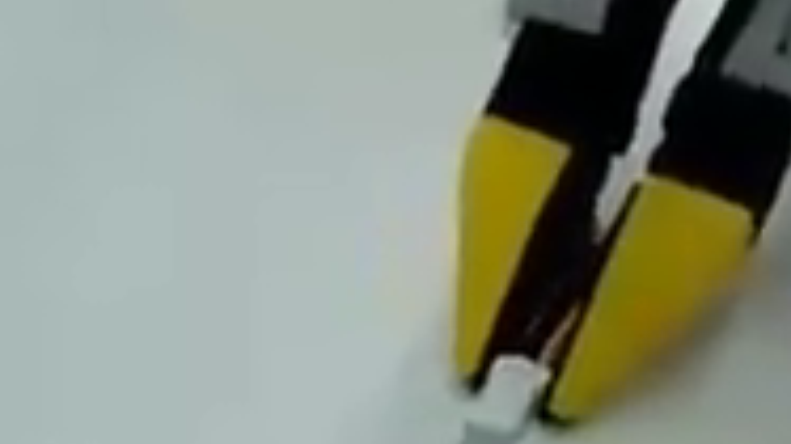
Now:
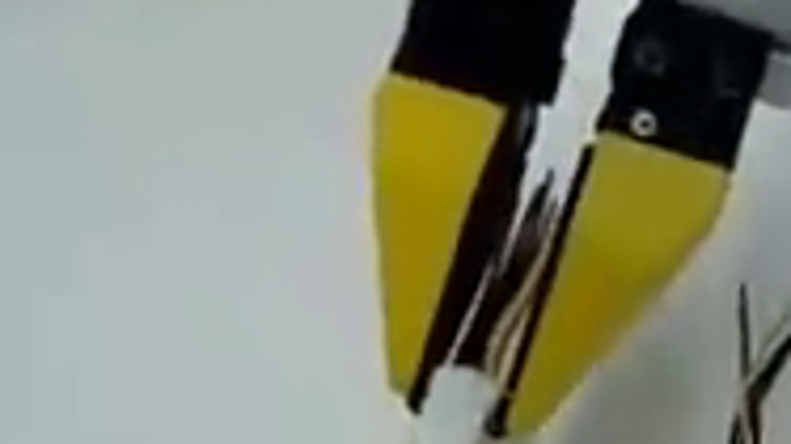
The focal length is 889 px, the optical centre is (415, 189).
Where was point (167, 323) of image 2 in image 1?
[231, 193]
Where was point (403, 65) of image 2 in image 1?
moved
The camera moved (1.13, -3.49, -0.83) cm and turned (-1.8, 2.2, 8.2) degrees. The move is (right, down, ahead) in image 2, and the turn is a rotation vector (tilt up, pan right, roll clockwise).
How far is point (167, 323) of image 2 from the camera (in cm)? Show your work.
In image 1: (231, 193)
Lens distortion: too large to triangulate
Estimated depth ≈ 23.4 cm
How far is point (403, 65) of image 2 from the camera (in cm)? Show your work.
In image 1: it moved, so can't triangulate
Estimated depth ≈ 14.0 cm
